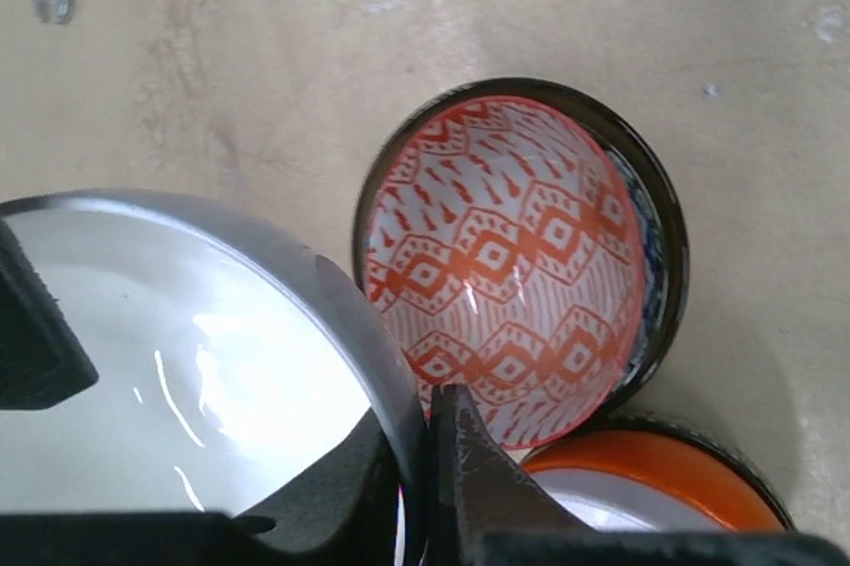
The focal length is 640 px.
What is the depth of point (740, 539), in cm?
3.4
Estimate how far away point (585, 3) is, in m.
0.271
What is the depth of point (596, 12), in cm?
27.0
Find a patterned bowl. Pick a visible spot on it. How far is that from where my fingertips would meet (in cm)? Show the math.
Where the fingertips would meet: at (428, 399), depth ≈ 14.8 cm
Patterned bowl: at (502, 283), depth ≈ 19.3 cm
Ahead = object depth - fingertip depth = 19.3 - 14.8 = 4.5 cm
Right of the fingertips ≈ 2.0 cm
Down from the fingertips ≈ -2.7 cm
Distance = sqrt(ahead^2 + right^2 + down^2) = sqrt(4.5^2 + 2.0^2 + (-2.7)^2) = 5.6 cm
